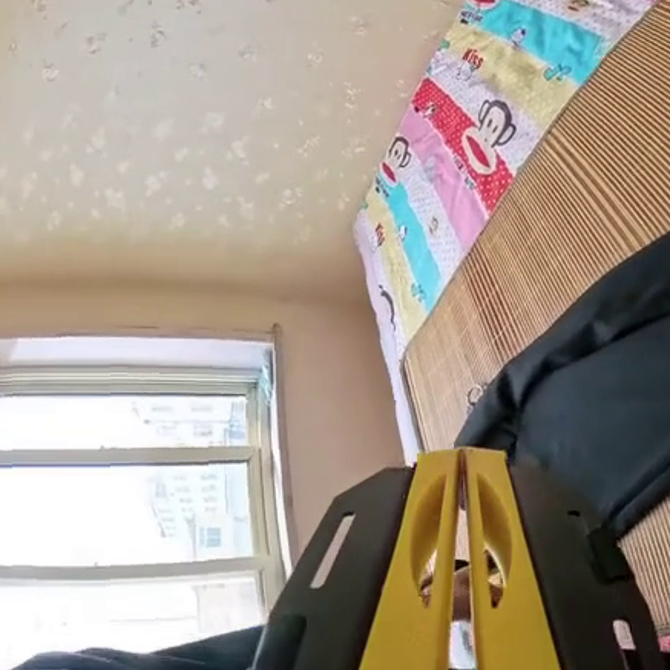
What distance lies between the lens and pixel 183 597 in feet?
4.998

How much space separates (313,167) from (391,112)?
14.83 inches

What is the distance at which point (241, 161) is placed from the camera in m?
1.730

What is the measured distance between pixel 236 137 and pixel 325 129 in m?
0.332

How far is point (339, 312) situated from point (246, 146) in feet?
3.104

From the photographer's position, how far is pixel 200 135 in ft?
5.299

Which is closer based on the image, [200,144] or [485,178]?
[485,178]

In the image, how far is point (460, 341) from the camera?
1.048 metres

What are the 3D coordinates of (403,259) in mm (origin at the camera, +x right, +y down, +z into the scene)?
(221, -257, 1461)

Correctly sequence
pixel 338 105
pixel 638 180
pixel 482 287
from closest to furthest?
pixel 638 180
pixel 482 287
pixel 338 105

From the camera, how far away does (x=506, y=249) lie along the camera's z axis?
35.49 inches

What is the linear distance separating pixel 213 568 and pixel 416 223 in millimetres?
1495

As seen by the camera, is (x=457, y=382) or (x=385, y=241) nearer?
(x=457, y=382)

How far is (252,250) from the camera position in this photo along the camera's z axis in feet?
6.839

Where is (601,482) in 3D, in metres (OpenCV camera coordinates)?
(0.389, 0.202, 0.519)

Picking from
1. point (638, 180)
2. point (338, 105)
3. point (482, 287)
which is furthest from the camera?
point (338, 105)

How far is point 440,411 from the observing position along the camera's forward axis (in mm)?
1099

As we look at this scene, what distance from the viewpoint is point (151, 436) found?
190.6 cm

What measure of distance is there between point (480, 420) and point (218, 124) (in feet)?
4.796

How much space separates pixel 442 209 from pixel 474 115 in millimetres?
284

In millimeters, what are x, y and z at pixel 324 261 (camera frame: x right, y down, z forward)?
(-61, -362, 2177)

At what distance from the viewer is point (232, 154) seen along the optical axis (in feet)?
5.564
